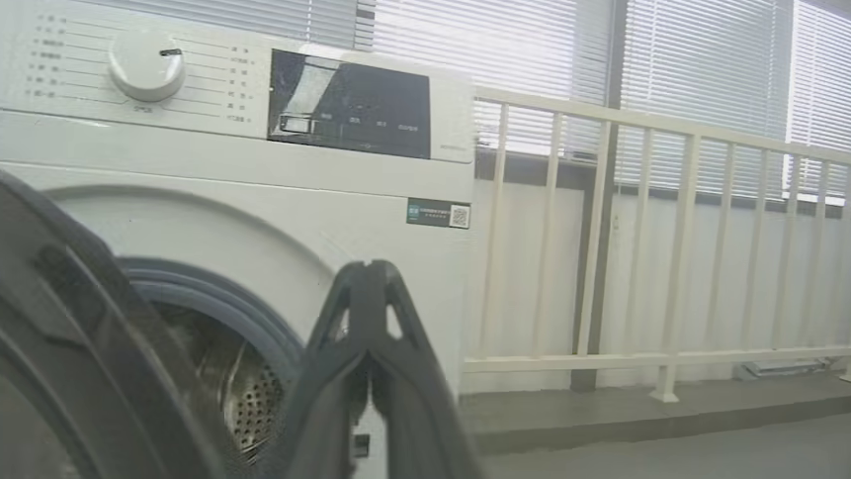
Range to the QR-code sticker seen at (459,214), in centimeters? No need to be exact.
approx. 45 cm
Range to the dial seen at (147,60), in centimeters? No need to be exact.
approx. 37 cm
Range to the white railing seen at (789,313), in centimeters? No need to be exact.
approx. 149 cm
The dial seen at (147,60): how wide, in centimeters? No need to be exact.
approx. 6 cm
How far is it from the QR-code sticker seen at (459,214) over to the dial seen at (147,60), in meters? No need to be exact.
approx. 0.29 m
